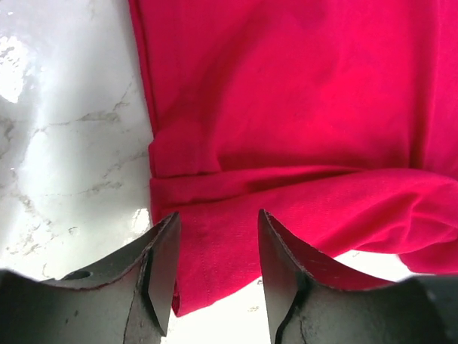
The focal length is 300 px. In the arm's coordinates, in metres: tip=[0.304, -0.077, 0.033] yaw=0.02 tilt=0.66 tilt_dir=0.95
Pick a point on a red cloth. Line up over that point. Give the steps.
Red cloth: pixel (309, 111)
Spot straight below the gripper: (211, 213)
Offset right in the picture ~ 0.066 m
Offset up in the picture ~ 0.048 m
Picture right, in the arm's axes = (cos(yaw), sin(yaw)) = (cos(0.02), sin(0.02)) = (1.000, 0.020)
Picture up, in the arm's axes = (-sin(yaw), cos(yaw)) = (-0.020, 1.000)
Move = offset right * picture right + offset up * picture up = 0.066 * (1.000, 0.020) + 0.048 * (-0.020, 1.000) = (0.065, 0.049) m
New position = tip + move = (0.304, -0.077) + (0.065, 0.049) = (0.369, -0.028) m
Length of the move = sqrt(0.065**2 + 0.049**2) = 0.081 m
Lined up before the move (within 0.02 m)? 0.081 >= 0.02, so no
